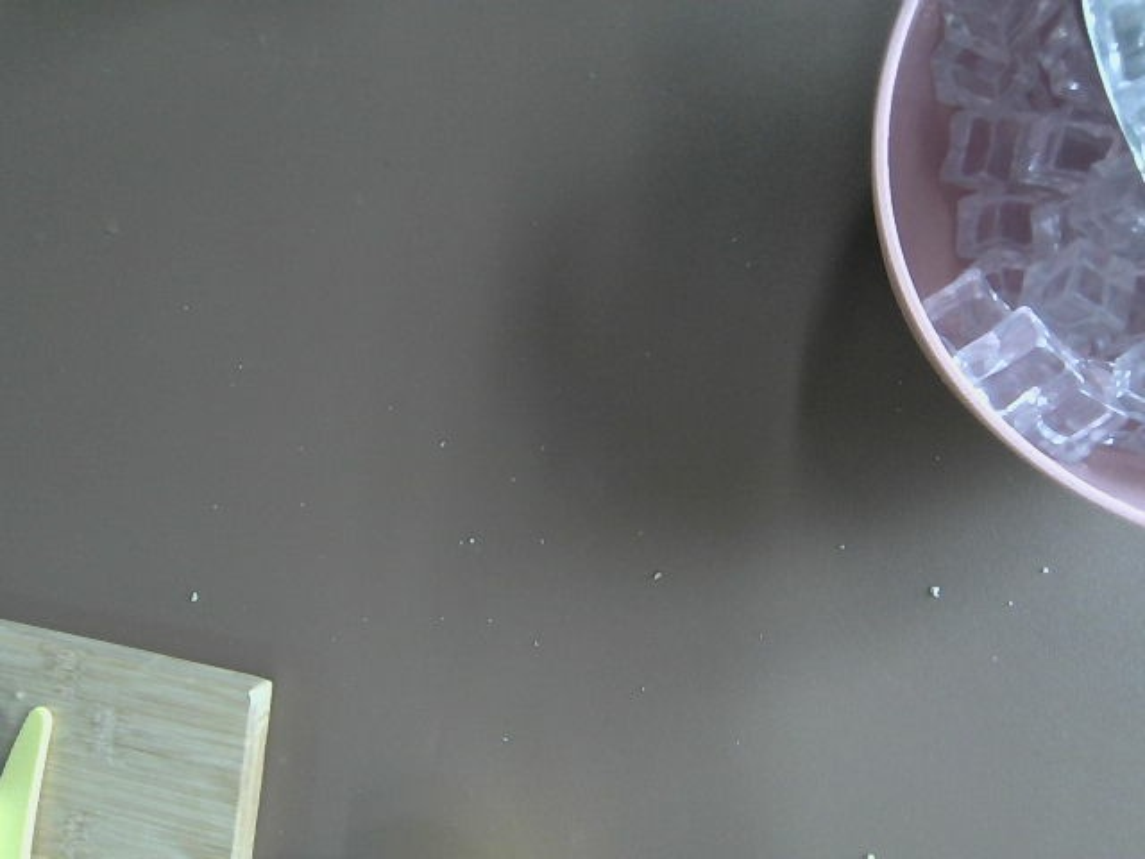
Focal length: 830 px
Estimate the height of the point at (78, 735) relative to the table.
about 18 millimeters
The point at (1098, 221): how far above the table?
about 58 millimeters
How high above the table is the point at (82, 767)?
about 18 millimeters
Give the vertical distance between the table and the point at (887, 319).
about 0 millimeters
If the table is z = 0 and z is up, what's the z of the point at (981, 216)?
about 24 millimeters
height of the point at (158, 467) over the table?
about 0 millimeters
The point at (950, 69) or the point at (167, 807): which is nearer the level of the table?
the point at (167, 807)
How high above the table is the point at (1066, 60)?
about 54 millimeters
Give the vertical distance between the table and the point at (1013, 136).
about 36 millimeters
